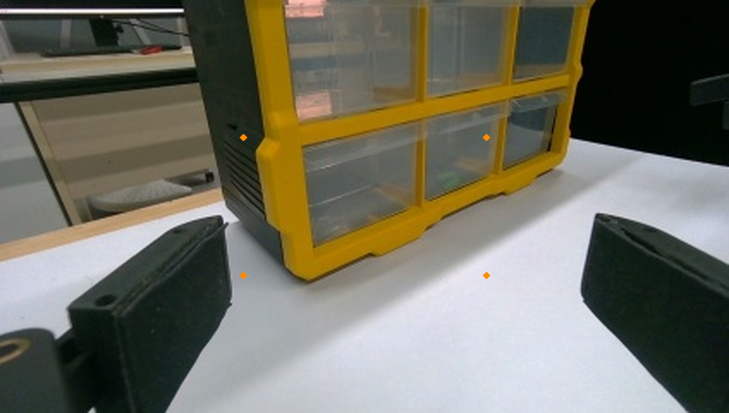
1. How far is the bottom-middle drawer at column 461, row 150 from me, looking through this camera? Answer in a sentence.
The depth of the bottom-middle drawer at column 461, row 150 is 369 millimeters.
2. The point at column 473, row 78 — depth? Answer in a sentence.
The distance from the camera to the point at column 473, row 78 is 344 millimeters.
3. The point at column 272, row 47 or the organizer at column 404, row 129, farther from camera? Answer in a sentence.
Between the point at column 272, row 47 and the organizer at column 404, row 129, the greater distance from the camera belongs to the organizer at column 404, row 129.
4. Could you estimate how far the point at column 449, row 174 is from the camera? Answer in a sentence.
The depth of the point at column 449, row 174 is 369 millimeters.
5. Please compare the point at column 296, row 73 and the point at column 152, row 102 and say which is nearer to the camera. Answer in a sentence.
Comparing how far the point at column 296, row 73 and the point at column 152, row 102 are from the camera, the nearer is the point at column 296, row 73.
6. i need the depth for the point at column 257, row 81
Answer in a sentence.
Along the camera's viewing axis, the point at column 257, row 81 is 225 millimeters out.
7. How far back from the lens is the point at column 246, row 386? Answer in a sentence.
The depth of the point at column 246, row 386 is 207 millimeters.
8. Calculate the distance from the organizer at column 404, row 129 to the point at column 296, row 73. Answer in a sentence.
Measured point to point, the organizer at column 404, row 129 and the point at column 296, row 73 are 100 millimeters apart.
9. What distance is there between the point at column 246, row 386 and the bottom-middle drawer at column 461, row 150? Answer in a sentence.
The bottom-middle drawer at column 461, row 150 lies at a distance from the point at column 246, row 386 of about 276 millimeters.
